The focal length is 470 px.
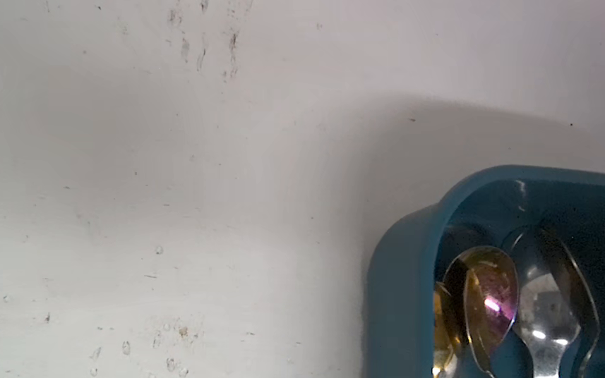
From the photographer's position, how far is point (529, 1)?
1.126ft

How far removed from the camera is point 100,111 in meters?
0.220

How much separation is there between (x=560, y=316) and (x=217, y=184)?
19.4 centimetres

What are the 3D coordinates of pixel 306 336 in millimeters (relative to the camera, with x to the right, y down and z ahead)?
(0, 71, 240)

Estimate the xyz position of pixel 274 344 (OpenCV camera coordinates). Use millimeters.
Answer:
(-15, 73, 232)

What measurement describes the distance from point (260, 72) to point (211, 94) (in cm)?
3.0

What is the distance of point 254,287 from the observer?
9.21 inches

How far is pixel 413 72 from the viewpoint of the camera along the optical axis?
0.973ft

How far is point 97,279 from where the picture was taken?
0.670ft

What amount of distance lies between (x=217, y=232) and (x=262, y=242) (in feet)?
0.078

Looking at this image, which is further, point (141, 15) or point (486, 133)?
point (486, 133)

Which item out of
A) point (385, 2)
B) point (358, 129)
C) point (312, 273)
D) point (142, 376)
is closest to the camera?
point (142, 376)

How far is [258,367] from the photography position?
0.227 m

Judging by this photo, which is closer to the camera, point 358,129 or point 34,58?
point 34,58

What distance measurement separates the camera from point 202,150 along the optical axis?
0.236 m

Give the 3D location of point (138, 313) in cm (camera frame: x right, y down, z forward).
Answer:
(-7.8, 5.5, 20.9)

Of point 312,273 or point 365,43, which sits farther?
point 365,43

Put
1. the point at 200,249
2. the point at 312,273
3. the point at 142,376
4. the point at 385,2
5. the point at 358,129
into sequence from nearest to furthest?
the point at 142,376
the point at 200,249
the point at 312,273
the point at 358,129
the point at 385,2

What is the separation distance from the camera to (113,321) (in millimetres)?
203

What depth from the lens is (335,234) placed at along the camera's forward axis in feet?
0.844

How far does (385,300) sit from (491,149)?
127 mm

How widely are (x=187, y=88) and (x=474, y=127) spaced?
171 millimetres

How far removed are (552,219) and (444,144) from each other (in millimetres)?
68
